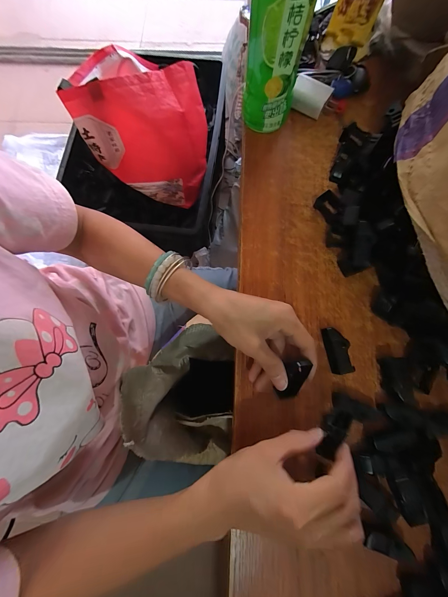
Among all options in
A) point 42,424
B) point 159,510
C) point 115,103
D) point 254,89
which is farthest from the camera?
point 115,103

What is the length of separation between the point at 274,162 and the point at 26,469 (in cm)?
41.2

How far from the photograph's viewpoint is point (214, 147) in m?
0.683

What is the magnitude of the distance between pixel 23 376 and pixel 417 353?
37.4cm

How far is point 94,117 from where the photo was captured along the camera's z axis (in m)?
0.468

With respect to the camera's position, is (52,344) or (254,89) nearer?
(52,344)

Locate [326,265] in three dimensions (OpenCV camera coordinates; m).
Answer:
(0.126, -0.041, 0.300)

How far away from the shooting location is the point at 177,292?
0.821 feet

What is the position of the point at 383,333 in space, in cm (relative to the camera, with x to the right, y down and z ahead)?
(18.3, 4.0, 28.0)

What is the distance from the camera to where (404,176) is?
24.3 centimetres

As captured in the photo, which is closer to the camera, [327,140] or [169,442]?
[327,140]

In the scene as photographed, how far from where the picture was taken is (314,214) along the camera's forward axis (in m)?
0.314

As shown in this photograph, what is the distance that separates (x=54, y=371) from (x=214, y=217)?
863 mm

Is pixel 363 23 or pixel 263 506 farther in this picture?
pixel 363 23

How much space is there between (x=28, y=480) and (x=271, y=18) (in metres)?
0.440

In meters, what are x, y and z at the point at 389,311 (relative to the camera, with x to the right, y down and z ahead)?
(0.182, 0.015, 0.269)

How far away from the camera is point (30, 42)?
1231 mm

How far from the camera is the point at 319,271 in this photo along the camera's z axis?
0.297m

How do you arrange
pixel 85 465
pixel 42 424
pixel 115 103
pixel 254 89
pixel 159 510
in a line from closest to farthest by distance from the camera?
pixel 42 424 < pixel 159 510 < pixel 254 89 < pixel 85 465 < pixel 115 103

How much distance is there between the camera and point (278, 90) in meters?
0.283

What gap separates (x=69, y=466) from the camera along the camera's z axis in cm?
31.6

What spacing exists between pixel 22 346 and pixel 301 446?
233mm
